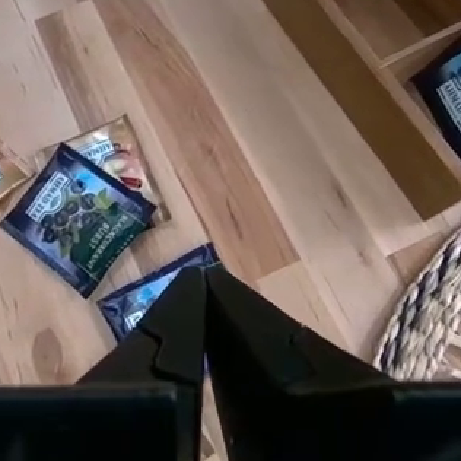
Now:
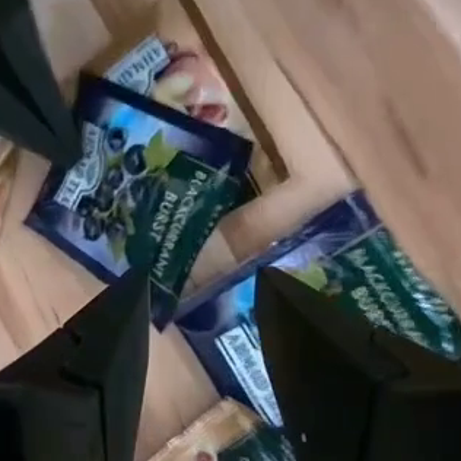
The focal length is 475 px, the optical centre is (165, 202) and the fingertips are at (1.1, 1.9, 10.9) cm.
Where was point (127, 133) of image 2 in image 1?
[85, 185]
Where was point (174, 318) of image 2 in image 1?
[95, 296]
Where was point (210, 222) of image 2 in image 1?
[125, 243]
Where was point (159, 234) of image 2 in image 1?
[94, 244]
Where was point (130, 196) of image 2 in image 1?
[80, 220]
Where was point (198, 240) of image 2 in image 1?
[117, 251]
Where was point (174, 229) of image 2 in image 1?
[104, 243]
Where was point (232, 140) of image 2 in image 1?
[144, 201]
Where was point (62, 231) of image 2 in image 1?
[27, 235]
